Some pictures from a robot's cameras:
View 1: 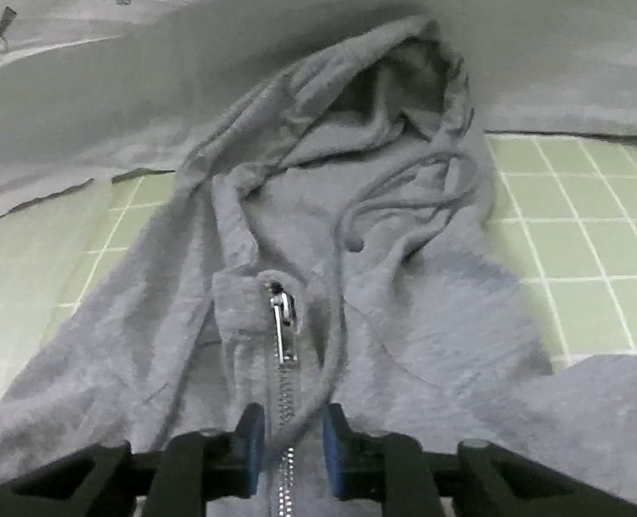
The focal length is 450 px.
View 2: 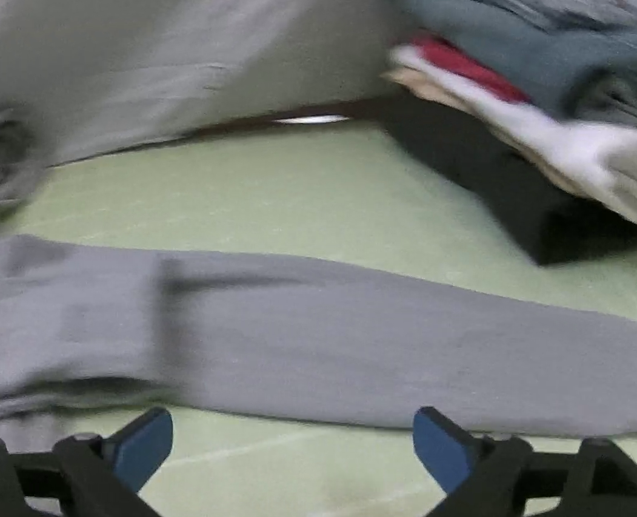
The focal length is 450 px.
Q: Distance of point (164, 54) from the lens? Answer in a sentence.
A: The distance between the lens and point (164, 54) is 45.3 cm.
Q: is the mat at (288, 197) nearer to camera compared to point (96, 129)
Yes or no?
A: yes
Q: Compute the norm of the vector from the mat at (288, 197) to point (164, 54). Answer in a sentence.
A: The mat at (288, 197) and point (164, 54) are 23.0 cm apart.
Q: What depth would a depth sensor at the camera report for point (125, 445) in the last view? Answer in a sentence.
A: The depth of point (125, 445) in the last view is 9.4 cm.
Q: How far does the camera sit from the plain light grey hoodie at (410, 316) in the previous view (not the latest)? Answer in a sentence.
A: As far as I can tell, the plain light grey hoodie at (410, 316) in the previous view (not the latest) is 18.8 cm from the camera.
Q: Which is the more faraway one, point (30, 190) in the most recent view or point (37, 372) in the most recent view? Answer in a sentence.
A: Of the two, point (30, 190) in the most recent view and point (37, 372) in the most recent view, the farther is point (30, 190) in the most recent view.
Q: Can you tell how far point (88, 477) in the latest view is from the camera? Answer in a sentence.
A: Looking through the camera, point (88, 477) in the latest view is about 6.6 cm away.
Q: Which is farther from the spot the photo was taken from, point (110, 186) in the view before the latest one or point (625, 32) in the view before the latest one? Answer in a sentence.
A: Comparing point (625, 32) in the view before the latest one and point (110, 186) in the view before the latest one, the more distant object is point (110, 186) in the view before the latest one.
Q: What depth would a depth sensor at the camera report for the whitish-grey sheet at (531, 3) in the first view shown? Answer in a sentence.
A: The whitish-grey sheet at (531, 3) in the first view shown appears at a camera distance of 24.4 cm.
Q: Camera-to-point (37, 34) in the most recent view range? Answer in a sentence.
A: Measured from the camera, point (37, 34) in the most recent view is 38.2 cm away.
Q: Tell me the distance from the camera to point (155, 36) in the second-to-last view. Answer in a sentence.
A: Seen from the camera, point (155, 36) in the second-to-last view lies at a depth of 26.8 cm.
